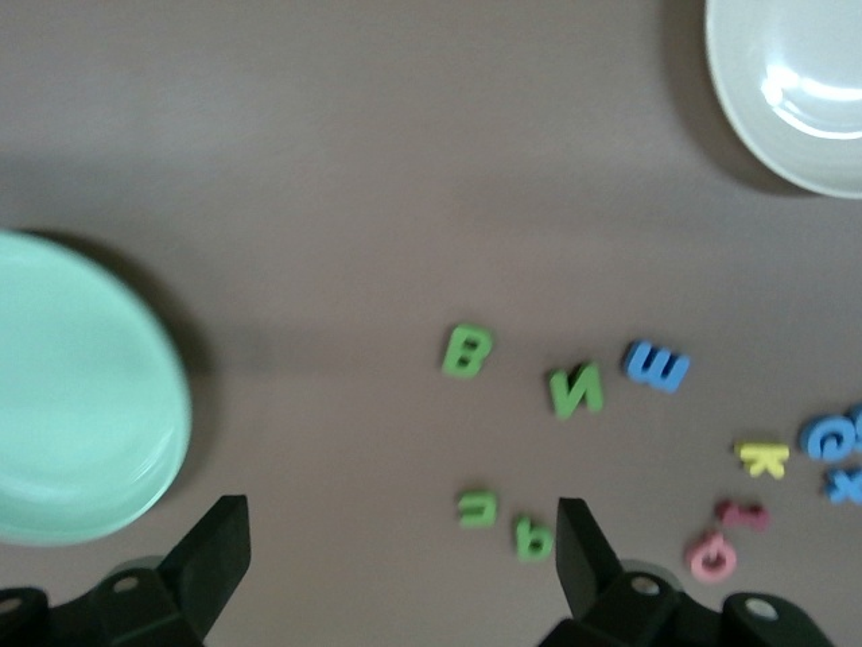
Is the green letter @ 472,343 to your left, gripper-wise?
nope

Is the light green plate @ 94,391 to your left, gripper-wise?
yep

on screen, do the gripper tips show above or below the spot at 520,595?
above

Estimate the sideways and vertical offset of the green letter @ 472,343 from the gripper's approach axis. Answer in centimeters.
right 3.3 cm, up 3.9 cm

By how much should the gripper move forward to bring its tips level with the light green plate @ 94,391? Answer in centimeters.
16.3 cm

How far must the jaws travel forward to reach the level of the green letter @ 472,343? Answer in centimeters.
16.6 cm

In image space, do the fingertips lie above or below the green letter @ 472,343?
below

